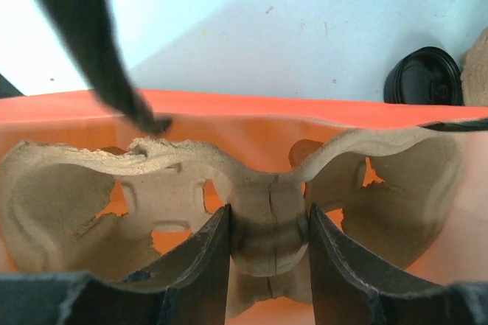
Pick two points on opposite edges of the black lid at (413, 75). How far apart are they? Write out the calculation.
Actual size: about 8.7 cm
Endpoints: (388, 75), (460, 75)
Size in the image = 460 - 388 = 72 px
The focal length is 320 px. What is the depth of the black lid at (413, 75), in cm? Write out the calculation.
Depth = focal length * actual size / size in the image = 320 * 8.7 / 72 = 38.7 cm
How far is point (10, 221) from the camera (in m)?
0.112
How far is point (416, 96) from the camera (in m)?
0.372
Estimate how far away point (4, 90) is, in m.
0.290
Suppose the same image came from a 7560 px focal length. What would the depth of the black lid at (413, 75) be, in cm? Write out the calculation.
Depth = focal length * actual size / size in the image = 7560 * 8.7 / 72 = 913.5 cm
